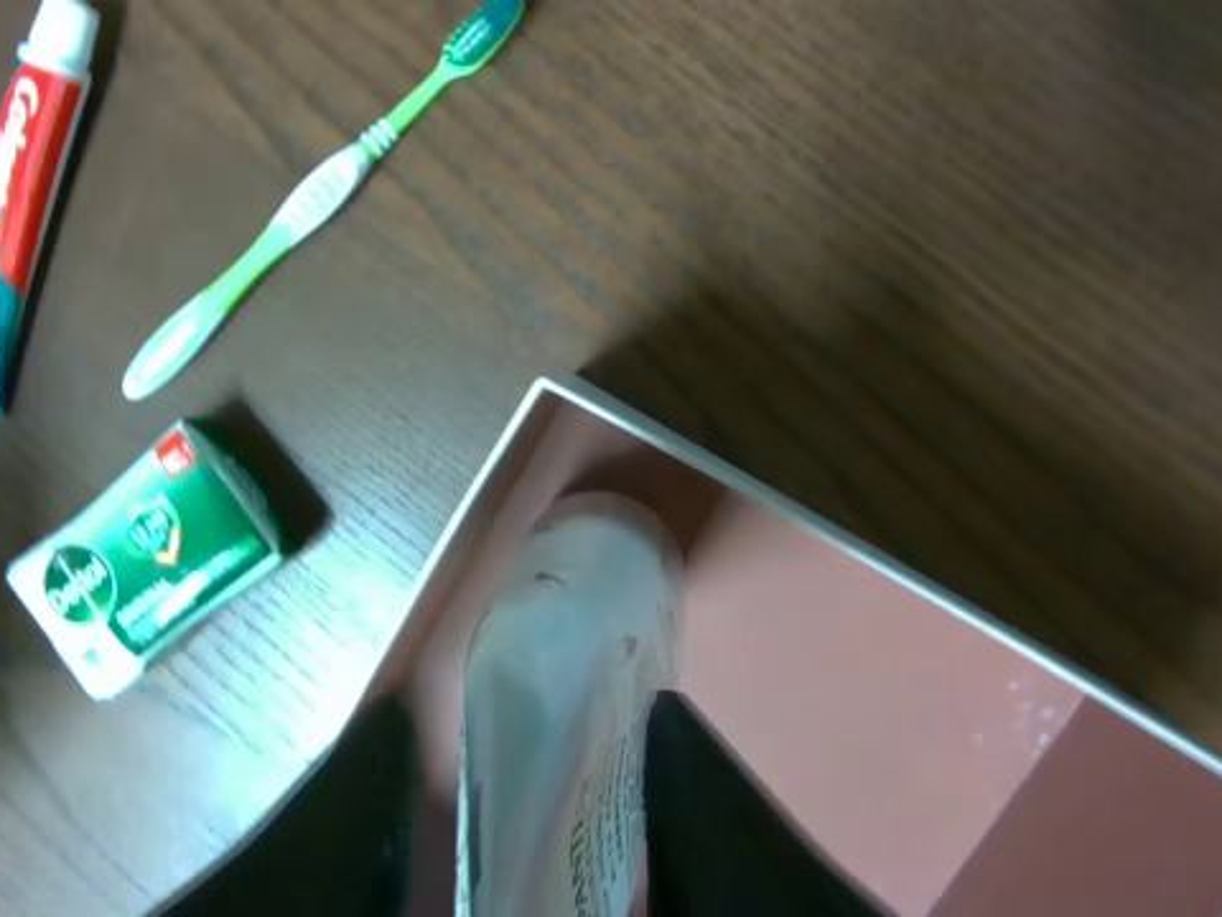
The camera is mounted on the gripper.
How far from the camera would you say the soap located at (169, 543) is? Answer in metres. Approx. 0.262 metres
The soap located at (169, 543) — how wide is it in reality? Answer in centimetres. Approx. 5.1 centimetres
